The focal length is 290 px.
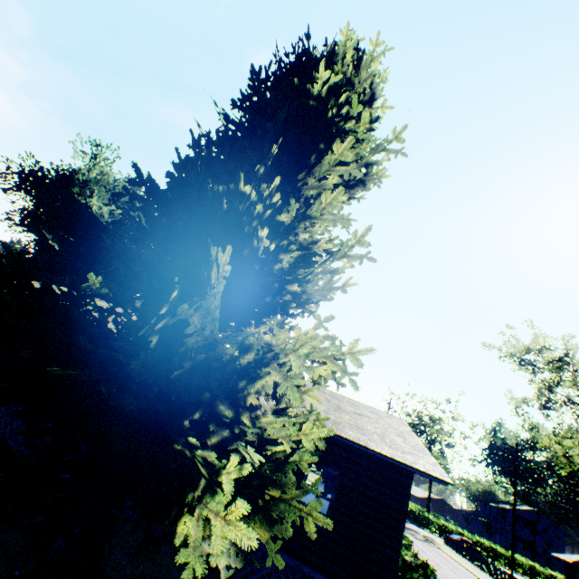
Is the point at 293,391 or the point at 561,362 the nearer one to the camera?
the point at 293,391

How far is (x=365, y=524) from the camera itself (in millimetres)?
8453

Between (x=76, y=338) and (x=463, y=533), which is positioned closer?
(x=76, y=338)

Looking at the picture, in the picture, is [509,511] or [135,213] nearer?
[135,213]

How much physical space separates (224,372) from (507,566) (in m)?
72.8

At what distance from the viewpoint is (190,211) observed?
6.74 meters

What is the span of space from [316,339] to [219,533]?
2863 millimetres

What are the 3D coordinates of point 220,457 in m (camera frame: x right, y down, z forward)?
(-1.32, 3.19, 5.51)

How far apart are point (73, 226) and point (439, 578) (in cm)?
3968

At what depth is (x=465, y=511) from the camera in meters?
65.9

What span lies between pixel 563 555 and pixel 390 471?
55.4m

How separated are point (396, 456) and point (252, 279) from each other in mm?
6517

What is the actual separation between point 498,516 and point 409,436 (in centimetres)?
7444

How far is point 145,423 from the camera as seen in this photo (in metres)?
6.42

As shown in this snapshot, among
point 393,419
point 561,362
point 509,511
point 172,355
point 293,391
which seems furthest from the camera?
point 509,511

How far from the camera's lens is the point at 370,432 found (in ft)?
32.1

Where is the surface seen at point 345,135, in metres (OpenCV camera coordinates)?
(1.88, -5.22, 9.80)

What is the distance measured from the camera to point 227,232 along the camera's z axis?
6320 millimetres

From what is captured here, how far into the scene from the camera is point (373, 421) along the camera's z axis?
11633 mm

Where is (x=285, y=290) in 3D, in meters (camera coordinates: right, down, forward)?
(-0.10, 0.03, 7.29)

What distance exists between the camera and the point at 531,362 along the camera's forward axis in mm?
22734

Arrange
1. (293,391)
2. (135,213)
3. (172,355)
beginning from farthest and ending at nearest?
(135,213) > (172,355) > (293,391)

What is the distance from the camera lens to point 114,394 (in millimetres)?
4227
